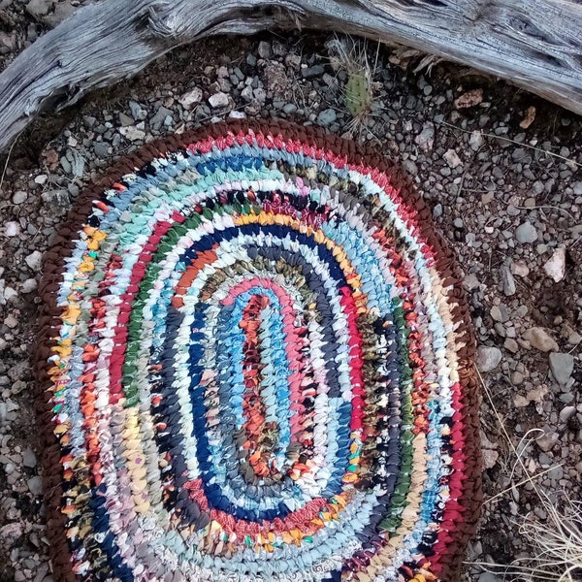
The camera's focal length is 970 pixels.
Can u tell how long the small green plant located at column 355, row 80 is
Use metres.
0.13 meters

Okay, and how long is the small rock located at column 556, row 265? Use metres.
0.05 meters

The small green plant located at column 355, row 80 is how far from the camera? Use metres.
1.24 meters

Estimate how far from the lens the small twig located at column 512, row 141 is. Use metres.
1.28 meters

